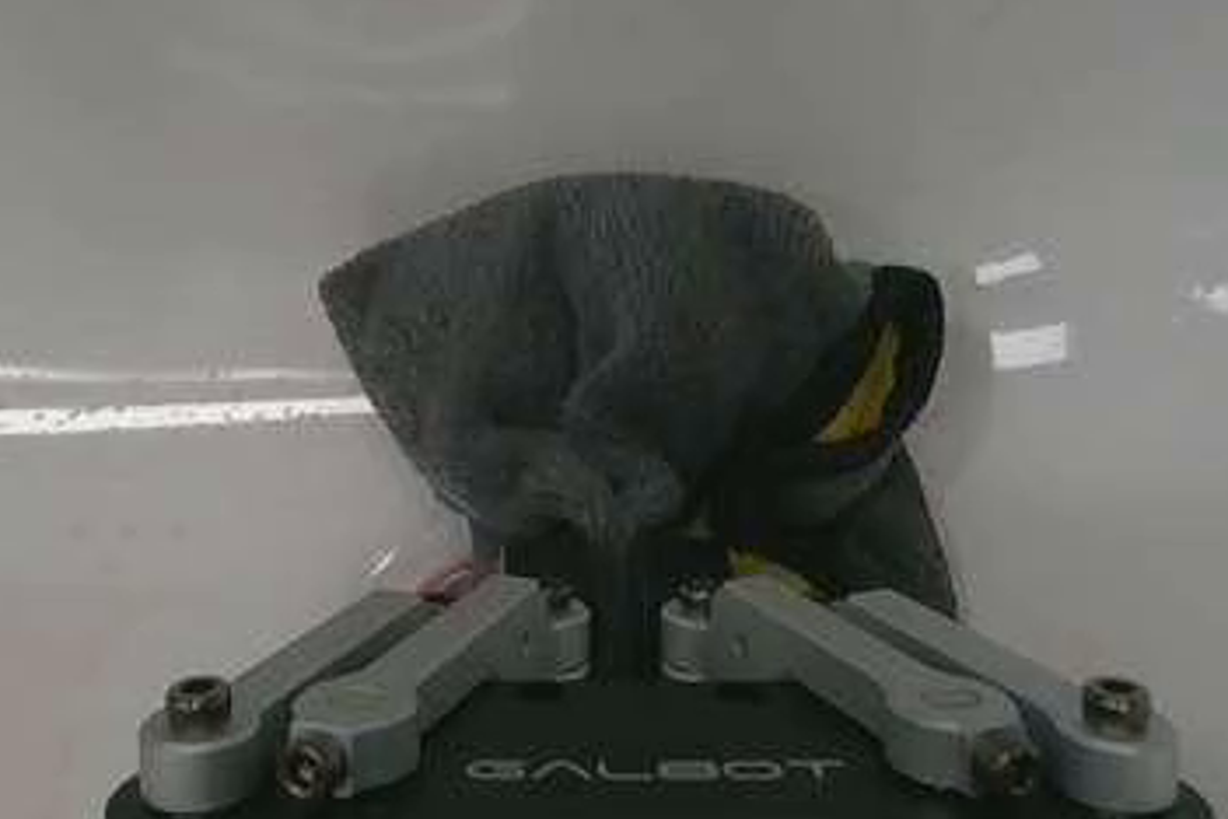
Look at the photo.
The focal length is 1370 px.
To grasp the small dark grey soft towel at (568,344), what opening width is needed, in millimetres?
58 mm.
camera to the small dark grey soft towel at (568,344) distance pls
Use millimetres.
212 mm.
